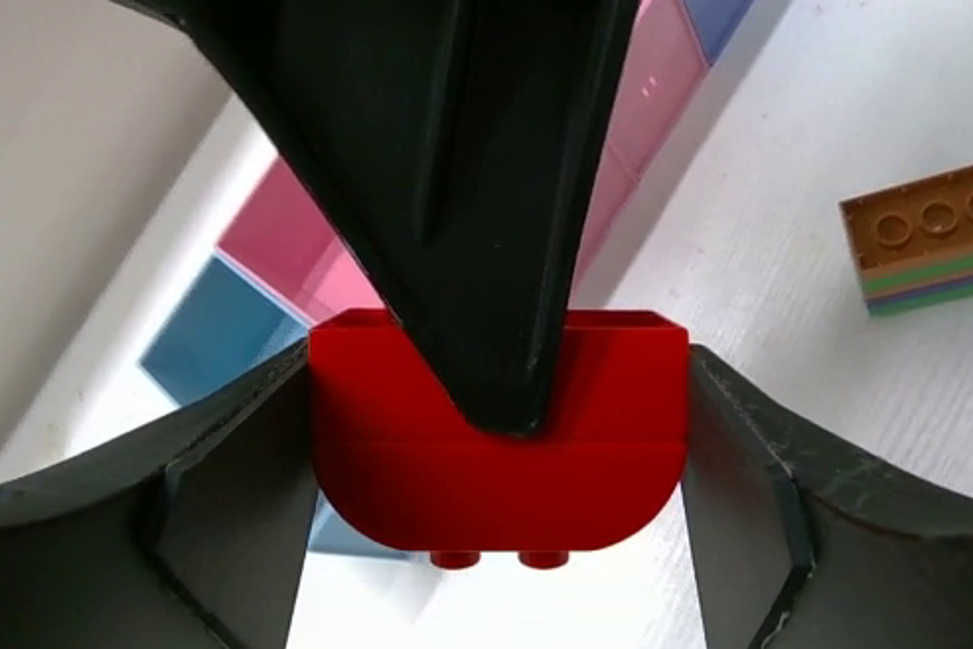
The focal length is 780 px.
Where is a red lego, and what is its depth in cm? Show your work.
Position in the image: (595, 454)
Edge pixels: (312, 438), (683, 440)
Apparent span = √((683 - 312)² + (440 - 438)²) = 371 px
True span ≈ 6.3 cm
Distance = focal length × true span / apparent span = 780 × 6.3 / 371 = 13.2 cm
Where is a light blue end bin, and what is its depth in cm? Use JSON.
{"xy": [218, 346], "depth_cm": 44.6}
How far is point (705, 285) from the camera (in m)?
0.367
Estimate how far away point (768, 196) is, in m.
0.370
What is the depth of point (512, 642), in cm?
34.2
